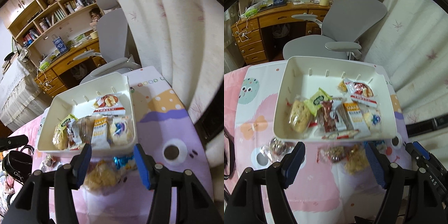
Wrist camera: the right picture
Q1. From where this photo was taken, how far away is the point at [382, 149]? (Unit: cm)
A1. around 30.4 cm

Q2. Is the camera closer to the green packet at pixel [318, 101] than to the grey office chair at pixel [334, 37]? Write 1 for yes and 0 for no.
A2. 1

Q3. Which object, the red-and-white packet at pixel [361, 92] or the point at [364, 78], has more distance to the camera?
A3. the point at [364, 78]

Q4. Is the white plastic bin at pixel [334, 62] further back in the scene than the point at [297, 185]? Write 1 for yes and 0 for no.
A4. 1

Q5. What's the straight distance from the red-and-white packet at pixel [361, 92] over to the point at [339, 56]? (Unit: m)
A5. around 0.533 m

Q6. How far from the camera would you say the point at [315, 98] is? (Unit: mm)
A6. around 264 mm

